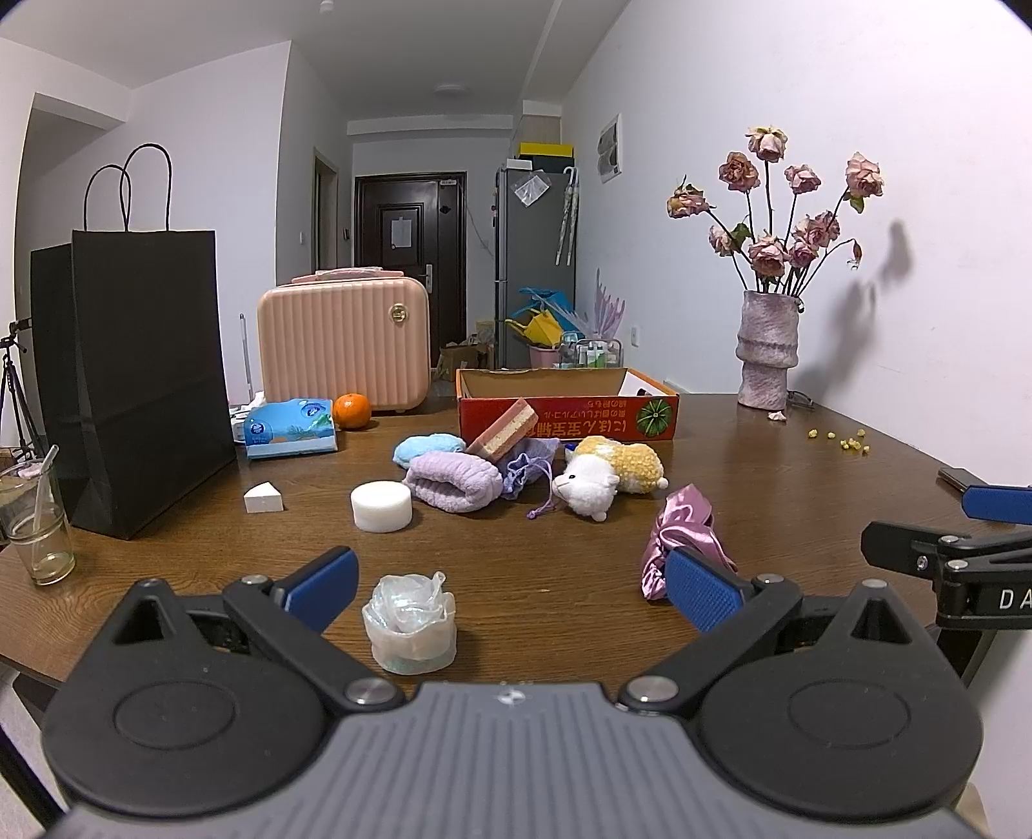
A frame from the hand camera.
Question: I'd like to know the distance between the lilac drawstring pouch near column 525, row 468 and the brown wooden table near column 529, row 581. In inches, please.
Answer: 5.7in or so.

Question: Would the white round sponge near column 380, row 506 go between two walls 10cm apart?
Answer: yes

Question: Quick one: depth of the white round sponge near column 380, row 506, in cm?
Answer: Approximately 44.0cm.

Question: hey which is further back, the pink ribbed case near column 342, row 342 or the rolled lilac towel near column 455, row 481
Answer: The pink ribbed case sits farther back.

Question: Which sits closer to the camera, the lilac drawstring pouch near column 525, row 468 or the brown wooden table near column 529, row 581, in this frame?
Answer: It's the brown wooden table.

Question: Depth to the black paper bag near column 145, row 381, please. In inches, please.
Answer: About 16.4in from the camera.

